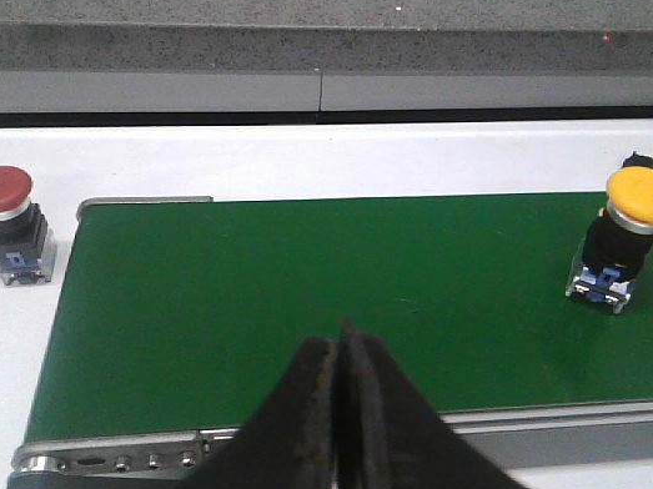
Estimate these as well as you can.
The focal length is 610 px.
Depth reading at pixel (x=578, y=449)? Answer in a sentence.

The depth is 35.0 centimeters.

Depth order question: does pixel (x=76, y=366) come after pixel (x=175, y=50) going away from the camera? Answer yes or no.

no

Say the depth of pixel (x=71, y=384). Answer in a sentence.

Its depth is about 29.4 centimeters.

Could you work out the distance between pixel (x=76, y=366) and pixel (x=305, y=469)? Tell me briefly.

26.2 centimeters or so.

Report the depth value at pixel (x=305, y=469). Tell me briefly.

6.9 centimeters from the camera.

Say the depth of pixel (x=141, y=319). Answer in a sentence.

It's 32.1 centimeters away.

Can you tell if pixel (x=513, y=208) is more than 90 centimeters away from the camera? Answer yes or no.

no

